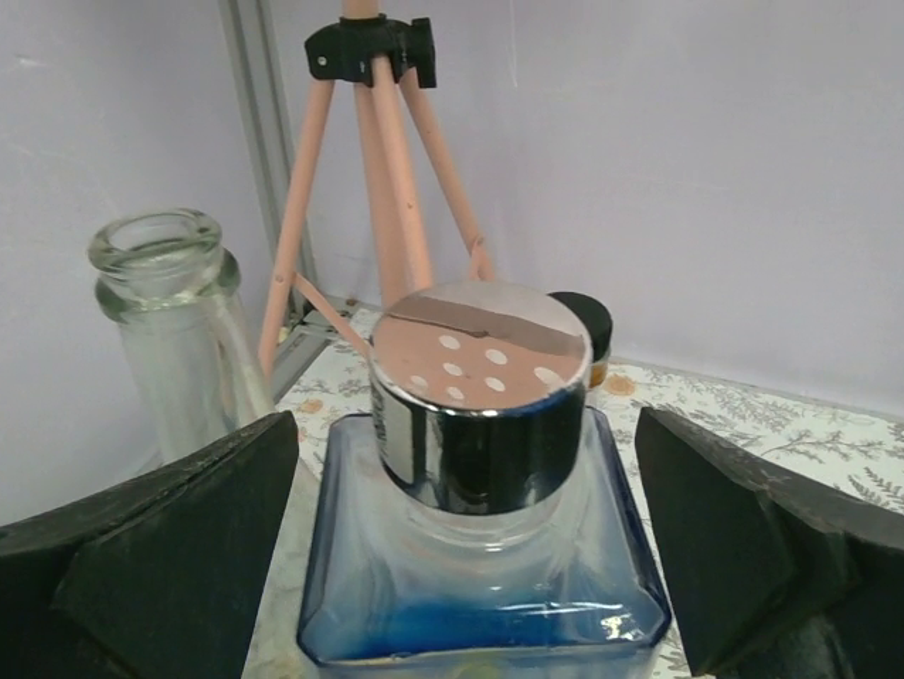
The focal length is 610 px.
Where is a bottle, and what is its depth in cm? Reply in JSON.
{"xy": [482, 577], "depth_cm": 9.6}
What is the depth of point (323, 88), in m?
0.343
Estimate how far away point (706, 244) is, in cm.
50.7
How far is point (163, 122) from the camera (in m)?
0.464
